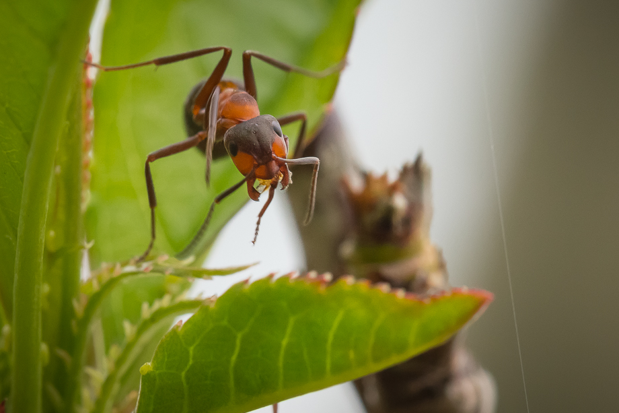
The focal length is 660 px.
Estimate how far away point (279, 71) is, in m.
0.02
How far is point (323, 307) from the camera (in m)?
0.01
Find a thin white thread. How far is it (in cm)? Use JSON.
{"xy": [498, 199], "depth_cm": 1.8}
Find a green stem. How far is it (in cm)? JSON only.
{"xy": [83, 338], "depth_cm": 1.5}
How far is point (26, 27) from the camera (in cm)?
1.1
